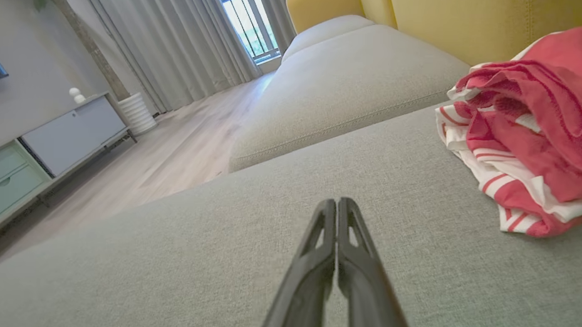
Operator: What distance separates the surface at x=577, y=123 from the camera? Answer in mm.
Robot: I'd estimate 147 mm.
Operator: Is the cabinet nearer the camera than the surface at x=532, y=75, or is it the reverse?
Robot: Closer: the surface at x=532, y=75
Operator: How far from the surface at x=58, y=157 is the surface at x=196, y=9? Answer in mm.
Robot: That's roughly 2100 mm.
